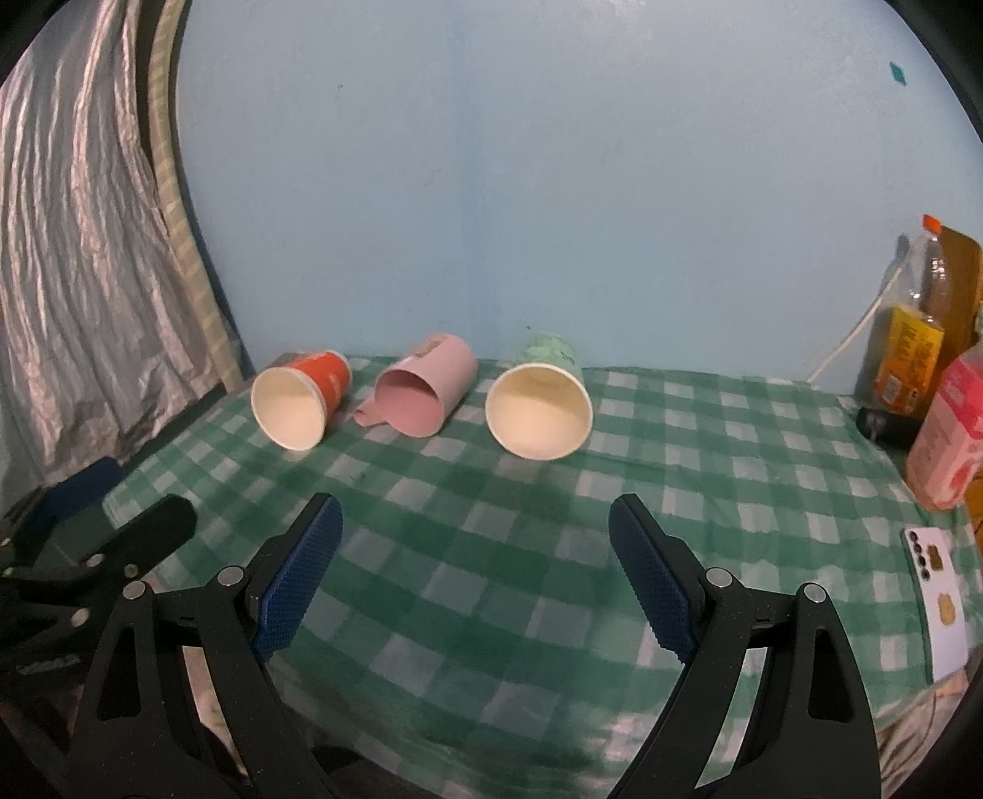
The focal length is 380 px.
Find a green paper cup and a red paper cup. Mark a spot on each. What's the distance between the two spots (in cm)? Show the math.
Green paper cup: pixel (537, 409), depth ≈ 35.5 cm
Red paper cup: pixel (295, 397), depth ≈ 37.3 cm
Gap in the image plane ≈ 25.1 cm
Depth gap = 37.3 - 35.5 = 1.8 cm
Total distance = sqrt(gap in the image plane^2 + depth gap^2) = sqrt(25.1^2 + 1.8^2) = 25.2 cm
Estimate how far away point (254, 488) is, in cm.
30.7
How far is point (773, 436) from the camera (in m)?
0.298
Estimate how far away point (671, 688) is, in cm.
14.0
